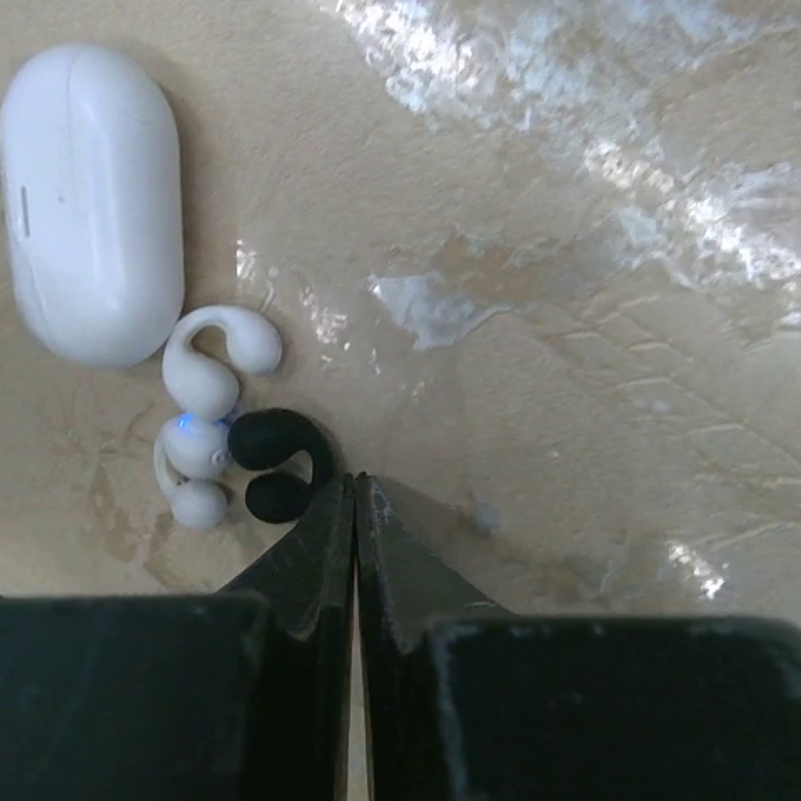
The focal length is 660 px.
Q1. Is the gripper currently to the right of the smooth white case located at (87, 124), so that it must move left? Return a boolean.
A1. True

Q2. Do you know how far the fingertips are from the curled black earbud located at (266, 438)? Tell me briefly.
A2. 2.3 centimetres away.

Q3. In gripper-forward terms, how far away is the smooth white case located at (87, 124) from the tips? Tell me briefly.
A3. Close to 4.3 centimetres.

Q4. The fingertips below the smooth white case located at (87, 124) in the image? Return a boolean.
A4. True.

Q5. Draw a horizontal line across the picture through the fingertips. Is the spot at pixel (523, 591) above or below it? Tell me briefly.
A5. In the picture, the spot at pixel (523, 591) is below the fingertips.

